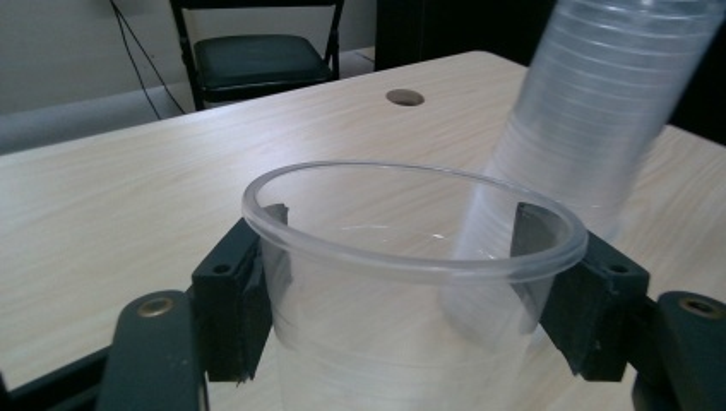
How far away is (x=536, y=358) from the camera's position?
0.217m

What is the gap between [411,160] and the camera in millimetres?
366

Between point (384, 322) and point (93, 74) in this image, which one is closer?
point (384, 322)

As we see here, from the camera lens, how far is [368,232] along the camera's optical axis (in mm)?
133

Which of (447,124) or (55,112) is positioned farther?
(55,112)

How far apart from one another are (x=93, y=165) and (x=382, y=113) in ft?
0.956

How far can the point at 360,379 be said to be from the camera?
0.069m

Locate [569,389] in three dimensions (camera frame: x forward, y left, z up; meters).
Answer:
(0.205, -0.114, -0.102)

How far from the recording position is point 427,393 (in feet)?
0.222

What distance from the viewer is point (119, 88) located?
1211 mm

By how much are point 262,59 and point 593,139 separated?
3.747ft

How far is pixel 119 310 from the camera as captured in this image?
222 mm

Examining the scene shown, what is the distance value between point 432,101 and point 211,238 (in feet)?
1.045

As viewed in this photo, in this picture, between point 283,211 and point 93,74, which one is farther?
point 93,74

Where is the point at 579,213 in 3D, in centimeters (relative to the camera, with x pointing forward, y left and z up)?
(15.6, -9.1, -0.3)

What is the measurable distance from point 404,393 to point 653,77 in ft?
0.432

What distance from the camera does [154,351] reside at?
5.5cm

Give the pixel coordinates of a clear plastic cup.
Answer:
(411, 283)
